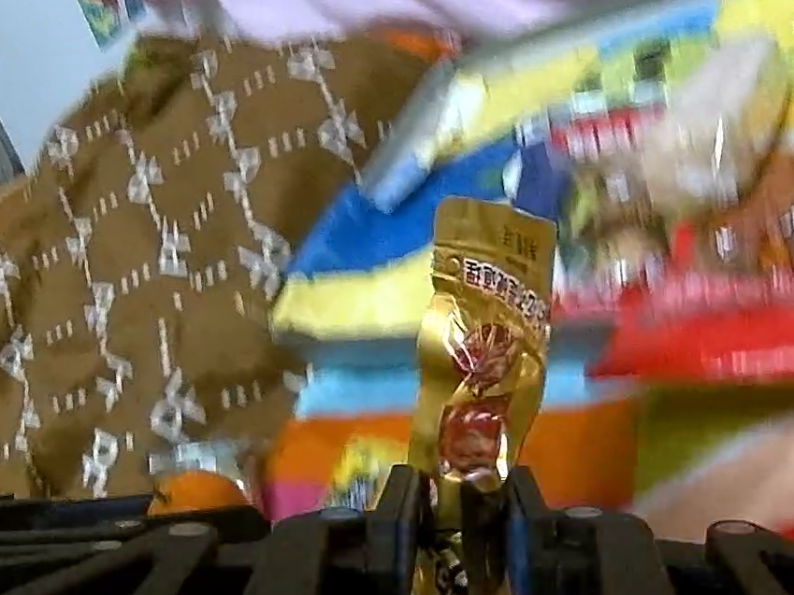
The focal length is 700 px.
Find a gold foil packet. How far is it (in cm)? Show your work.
Pixel: (486, 328)
Opposite edges: (411, 427), (523, 440)
Apparent size = √((523 − 411)² + (440 − 427)²) = 113 px
Physical size ≈ 2.2 cm
Distance from the camera = focal length × physical size ÷ apparent size = 700 × 2.2 ÷ 113 = 13.6 cm
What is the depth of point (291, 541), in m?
0.086
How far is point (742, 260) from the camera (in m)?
0.195
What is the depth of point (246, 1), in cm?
58.2
